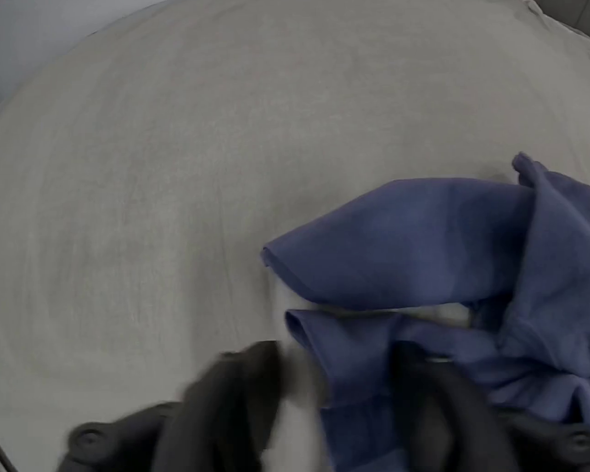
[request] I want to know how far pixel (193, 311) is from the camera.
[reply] 0.118 m
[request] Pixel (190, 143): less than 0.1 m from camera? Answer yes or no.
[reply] no
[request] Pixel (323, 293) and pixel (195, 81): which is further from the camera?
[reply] pixel (195, 81)
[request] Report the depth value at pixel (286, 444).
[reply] 0.092 m
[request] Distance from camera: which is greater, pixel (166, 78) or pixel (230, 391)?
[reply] pixel (166, 78)
